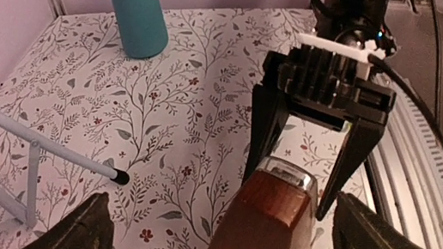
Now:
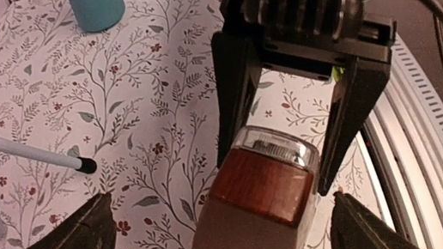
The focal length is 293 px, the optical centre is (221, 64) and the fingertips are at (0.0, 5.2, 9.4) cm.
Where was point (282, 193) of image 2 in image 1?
[285, 205]
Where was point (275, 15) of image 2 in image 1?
[295, 89]
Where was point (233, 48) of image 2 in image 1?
[267, 97]
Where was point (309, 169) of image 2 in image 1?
[308, 192]
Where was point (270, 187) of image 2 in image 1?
[278, 200]
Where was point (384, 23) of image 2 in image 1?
[386, 94]
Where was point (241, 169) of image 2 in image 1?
[260, 184]
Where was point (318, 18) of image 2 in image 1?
[320, 95]
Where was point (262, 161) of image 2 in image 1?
[275, 181]
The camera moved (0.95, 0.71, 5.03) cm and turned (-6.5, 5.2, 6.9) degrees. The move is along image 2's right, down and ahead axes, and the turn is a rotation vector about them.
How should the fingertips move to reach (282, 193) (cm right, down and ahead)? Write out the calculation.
Match in image 1: (285, 205)
Lens distortion: too large to triangulate
Estimated depth ~ 10.3 cm
Right of the camera ~ 2.3 cm
Down from the camera ~ 4.9 cm
Offset = (right, down, depth) - fingertips = (2.3, 4.9, 10.3) - (0.0, 5.2, 9.4) = (2.3, -0.3, 0.9) cm
Is that point where the fingertips would close? maybe
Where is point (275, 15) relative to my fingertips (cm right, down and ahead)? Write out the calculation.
Match in image 1: (295, 89)
Lens distortion: small
Corrected for the turn = (295, 89) rotated by (6.5, -5.2, -6.9) degrees = (268, 48)
Disparity in y = 48 - 15 = 33 px
Pixels from centre = 48 - 64 = -16 px
Depth = (focal length * move down - pixels from centre * move ahead) / disparity = (293 * 0.71 - (-16) * 5.03) / 33 = (208.03 - (-80.48)) / 33 = 288.51 / 33 = 8.7 cm
Right of the camera = (x - centre x) * depth / focal length = (275 - 221) * 8.7 / 293 = 1.6 cm
Down from the camera = (y - centre y) * depth / focal length = (15 - 64) * 8.7 / 293 = -1.5 cm
Offset = (right, down, depth) - fingertips = (1.6, -1.5, 8.7) - (0.0, 5.2, 9.4) = (1.6, -6.7, -0.7) cm
Is that point where the fingertips would close? no
